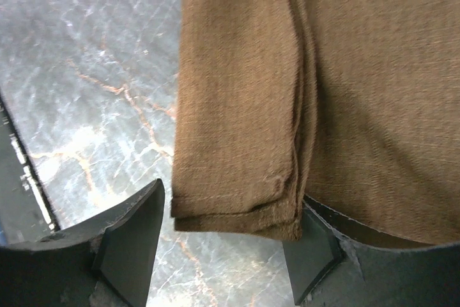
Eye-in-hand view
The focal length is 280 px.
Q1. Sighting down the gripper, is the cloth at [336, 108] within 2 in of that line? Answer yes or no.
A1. no

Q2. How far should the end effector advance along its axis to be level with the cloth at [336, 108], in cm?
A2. 2.3 cm

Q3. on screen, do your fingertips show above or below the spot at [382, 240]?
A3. above

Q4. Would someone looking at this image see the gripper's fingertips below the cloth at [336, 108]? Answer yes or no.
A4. yes

